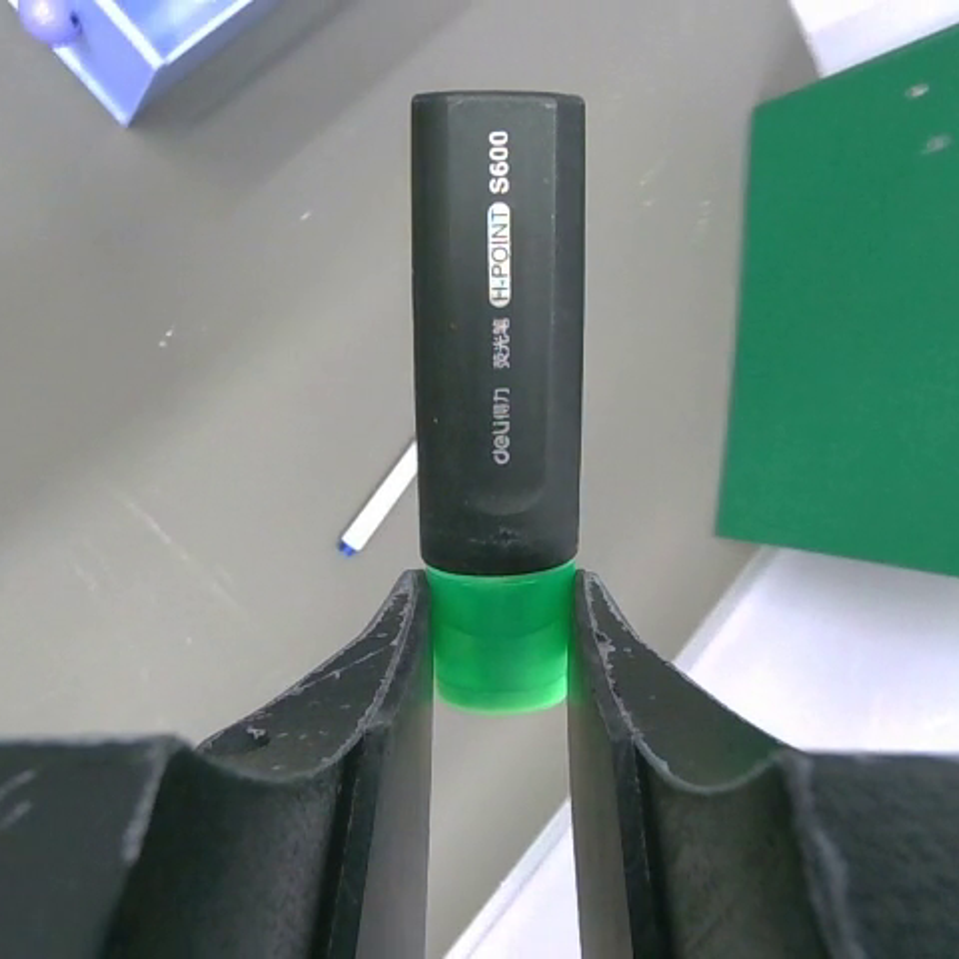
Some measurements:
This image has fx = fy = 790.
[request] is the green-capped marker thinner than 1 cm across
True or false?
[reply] False.
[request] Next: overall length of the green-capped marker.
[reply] About 10.0 cm.
